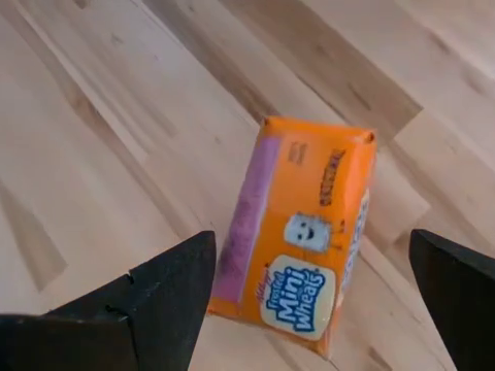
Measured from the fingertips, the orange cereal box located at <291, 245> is 1 cm away.
